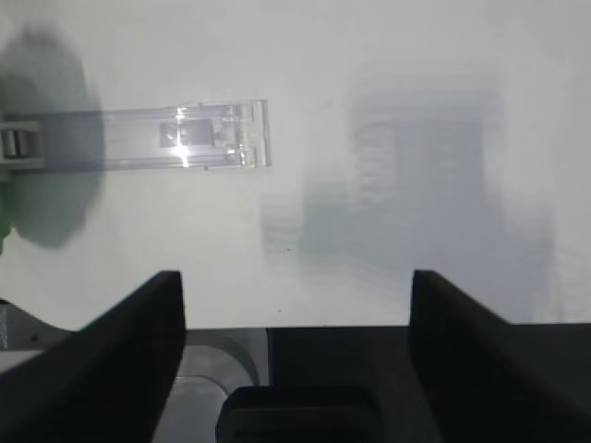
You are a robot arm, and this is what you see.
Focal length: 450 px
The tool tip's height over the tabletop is 0.144 m.
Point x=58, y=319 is 0.000 m above the tabletop.
